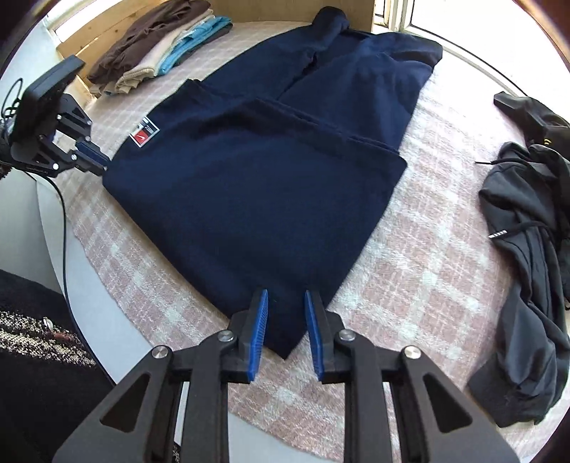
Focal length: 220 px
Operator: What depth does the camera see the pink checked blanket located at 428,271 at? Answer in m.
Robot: ~0.133 metres
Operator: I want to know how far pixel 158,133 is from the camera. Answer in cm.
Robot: ~19.2 centimetres
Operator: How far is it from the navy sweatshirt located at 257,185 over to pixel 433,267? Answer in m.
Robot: ~0.144 metres
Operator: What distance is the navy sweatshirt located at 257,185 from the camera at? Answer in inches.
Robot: ~6.1 inches
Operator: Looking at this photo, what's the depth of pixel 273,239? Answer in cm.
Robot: ~14.1 centimetres
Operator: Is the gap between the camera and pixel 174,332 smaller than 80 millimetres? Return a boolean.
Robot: false
